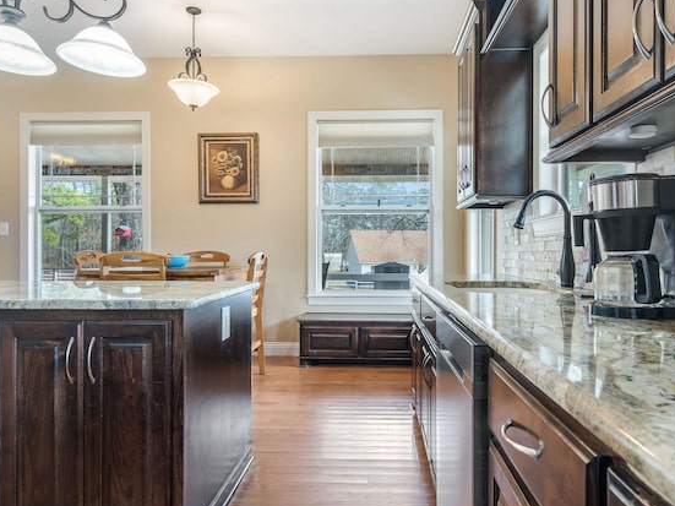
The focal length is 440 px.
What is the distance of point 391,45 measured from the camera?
4156mm

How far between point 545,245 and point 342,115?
2.70 meters

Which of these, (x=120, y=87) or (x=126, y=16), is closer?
(x=126, y=16)

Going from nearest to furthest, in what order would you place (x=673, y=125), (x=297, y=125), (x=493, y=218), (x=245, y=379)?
1. (x=673, y=125)
2. (x=245, y=379)
3. (x=493, y=218)
4. (x=297, y=125)

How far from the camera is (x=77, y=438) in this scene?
4.78ft

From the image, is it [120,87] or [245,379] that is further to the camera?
[120,87]

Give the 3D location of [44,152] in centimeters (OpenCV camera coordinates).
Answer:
(-303, -104, 473)

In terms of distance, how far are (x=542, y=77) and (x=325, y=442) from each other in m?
2.25

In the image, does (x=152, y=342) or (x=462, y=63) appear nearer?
(x=152, y=342)

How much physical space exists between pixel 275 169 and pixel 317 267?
1071 millimetres

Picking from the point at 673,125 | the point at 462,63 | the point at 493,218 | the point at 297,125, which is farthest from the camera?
the point at 297,125

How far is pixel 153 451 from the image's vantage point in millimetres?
1422

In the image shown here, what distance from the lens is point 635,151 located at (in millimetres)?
1339

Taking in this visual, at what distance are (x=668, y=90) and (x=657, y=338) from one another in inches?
19.0

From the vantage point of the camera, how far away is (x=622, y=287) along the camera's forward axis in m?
1.06

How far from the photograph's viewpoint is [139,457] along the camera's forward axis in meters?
1.43

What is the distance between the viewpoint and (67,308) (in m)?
1.44

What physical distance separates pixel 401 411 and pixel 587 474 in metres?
2.44

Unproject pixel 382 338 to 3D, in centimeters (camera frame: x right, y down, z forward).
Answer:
(41, 76, 390)

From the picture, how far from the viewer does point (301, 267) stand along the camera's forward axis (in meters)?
4.46

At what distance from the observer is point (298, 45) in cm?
420

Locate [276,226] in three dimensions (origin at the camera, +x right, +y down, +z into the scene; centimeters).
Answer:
(-61, -27, 446)

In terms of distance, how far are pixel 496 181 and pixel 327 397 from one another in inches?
73.1
